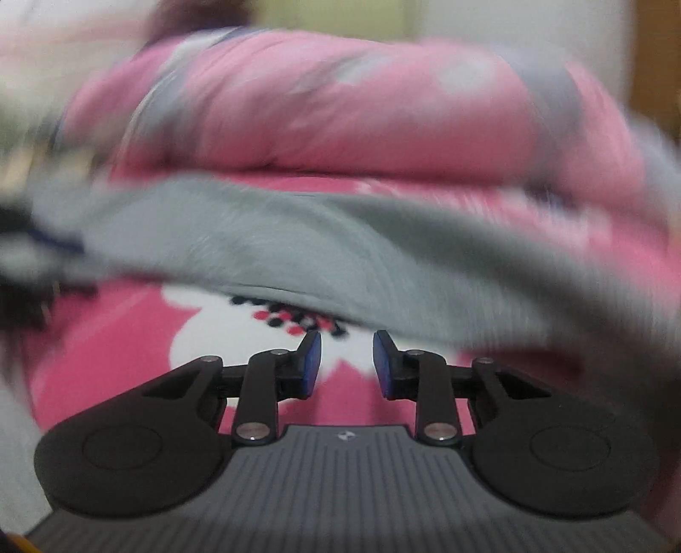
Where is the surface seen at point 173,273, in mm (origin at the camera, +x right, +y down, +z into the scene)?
(-135, 1, 224)

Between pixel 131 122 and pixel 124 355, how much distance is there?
0.417 meters

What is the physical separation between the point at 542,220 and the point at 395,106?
0.807ft

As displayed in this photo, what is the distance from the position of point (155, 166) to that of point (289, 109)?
262 millimetres

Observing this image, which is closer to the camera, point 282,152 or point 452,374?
point 452,374

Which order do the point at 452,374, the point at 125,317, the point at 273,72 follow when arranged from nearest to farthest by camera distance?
the point at 452,374
the point at 125,317
the point at 273,72

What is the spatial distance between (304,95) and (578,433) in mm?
415

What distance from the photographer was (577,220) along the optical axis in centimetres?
39.1

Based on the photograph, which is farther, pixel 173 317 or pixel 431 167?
pixel 431 167

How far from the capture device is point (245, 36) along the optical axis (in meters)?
0.386

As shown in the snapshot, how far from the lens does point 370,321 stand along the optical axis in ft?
0.630

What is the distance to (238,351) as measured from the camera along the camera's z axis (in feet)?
0.557

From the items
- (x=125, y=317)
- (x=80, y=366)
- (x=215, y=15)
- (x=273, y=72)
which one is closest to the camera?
(x=80, y=366)

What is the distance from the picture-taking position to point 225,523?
3.4 centimetres

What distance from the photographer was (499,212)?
36.6 cm

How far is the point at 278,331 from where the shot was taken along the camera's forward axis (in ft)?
0.609

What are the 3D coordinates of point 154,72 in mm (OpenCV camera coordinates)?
(-302, -312, 361)

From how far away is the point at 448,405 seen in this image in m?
0.068

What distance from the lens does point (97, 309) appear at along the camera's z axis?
183 mm

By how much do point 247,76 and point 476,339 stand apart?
0.402 metres

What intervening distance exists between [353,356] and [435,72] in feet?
1.186

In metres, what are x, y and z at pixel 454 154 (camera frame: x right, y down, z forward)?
(0.143, -0.155, 0.387)

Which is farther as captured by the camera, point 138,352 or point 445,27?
point 445,27
